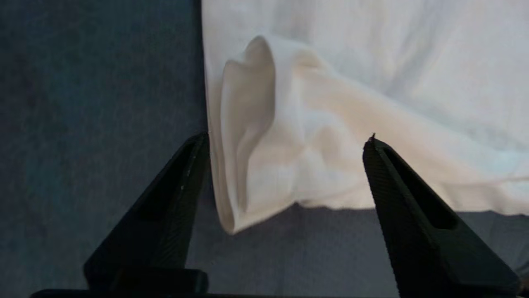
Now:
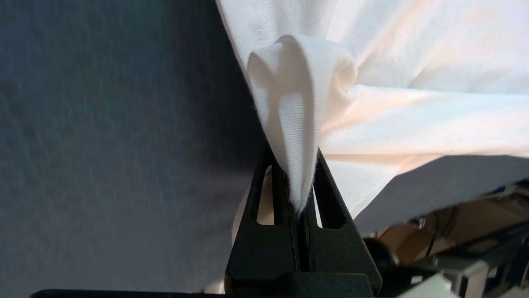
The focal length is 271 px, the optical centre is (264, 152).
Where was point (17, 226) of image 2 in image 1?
out of view
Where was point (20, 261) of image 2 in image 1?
out of view
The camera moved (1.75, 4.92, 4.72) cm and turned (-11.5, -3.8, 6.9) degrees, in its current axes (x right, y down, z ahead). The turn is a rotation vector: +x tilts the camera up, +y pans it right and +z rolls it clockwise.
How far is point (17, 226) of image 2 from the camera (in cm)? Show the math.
Match in image 1: out of view, so can't triangulate
Depth by eye ≈ 11.7 cm
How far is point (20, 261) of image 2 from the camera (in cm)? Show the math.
Match in image 1: out of view, so can't triangulate
Depth by eye ≈ 12.6 cm
